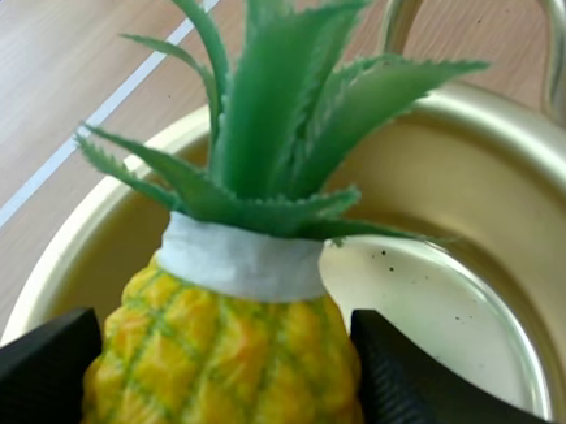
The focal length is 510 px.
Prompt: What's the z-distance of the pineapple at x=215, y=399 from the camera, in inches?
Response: That's 3.3 in.

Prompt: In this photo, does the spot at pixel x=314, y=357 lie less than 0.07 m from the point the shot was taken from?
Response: No

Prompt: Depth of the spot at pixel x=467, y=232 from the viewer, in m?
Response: I'd estimate 0.166 m.

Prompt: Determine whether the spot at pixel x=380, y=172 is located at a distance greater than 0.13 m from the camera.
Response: Yes

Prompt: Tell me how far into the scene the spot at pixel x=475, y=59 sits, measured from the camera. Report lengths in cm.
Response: Looks like 23.1 cm.

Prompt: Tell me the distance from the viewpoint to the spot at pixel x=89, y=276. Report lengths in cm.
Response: About 15.4 cm from the camera.

